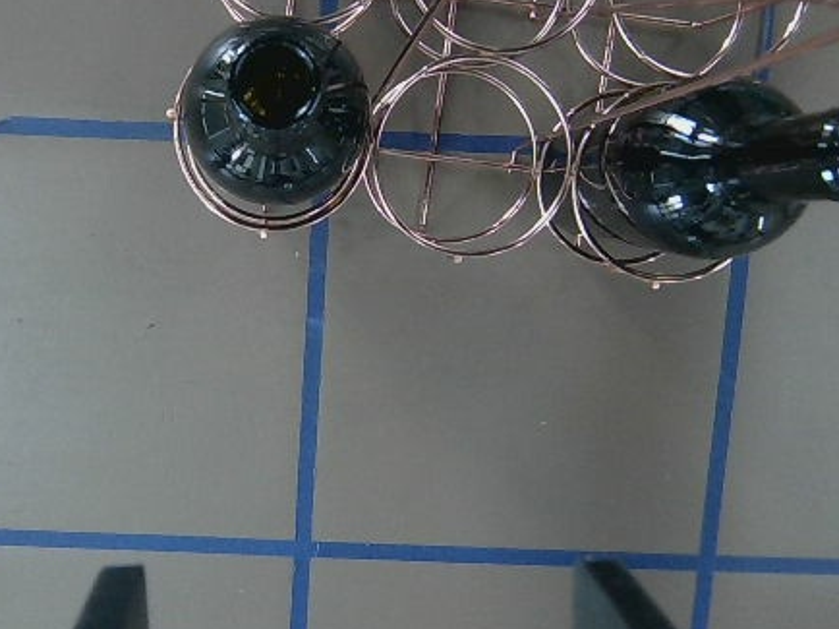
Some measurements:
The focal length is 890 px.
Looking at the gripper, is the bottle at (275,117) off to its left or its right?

Left

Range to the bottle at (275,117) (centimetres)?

24.2 centimetres

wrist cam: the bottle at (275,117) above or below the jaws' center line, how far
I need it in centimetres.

Up 9.2 centimetres

